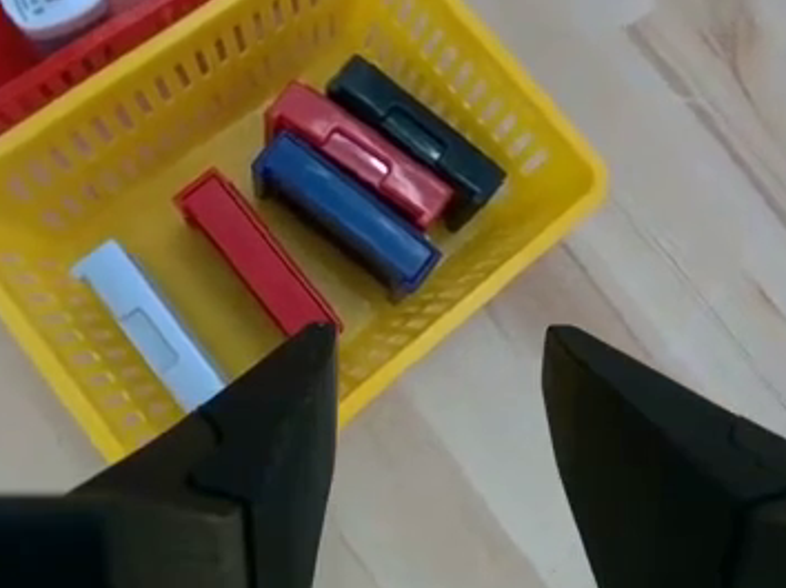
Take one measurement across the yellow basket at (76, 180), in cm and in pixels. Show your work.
Real span ≈ 11.2 cm
Opposite edges: (152, 41), (399, 371)
Span in pixels = √((399 − 152)² + (371 − 41)²) = 412 px
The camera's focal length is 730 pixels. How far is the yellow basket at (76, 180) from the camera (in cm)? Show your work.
Distance = focal length × real span / span in pixels = 730 × 11.2 / 412 = 19.8 cm
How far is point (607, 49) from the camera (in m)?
0.285
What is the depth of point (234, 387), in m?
0.083
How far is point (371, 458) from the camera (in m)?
0.239
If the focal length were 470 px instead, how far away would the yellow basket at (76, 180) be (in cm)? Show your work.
Distance = focal length × real span / span in pixels = 470 × 11.2 / 412 = 12.8 cm
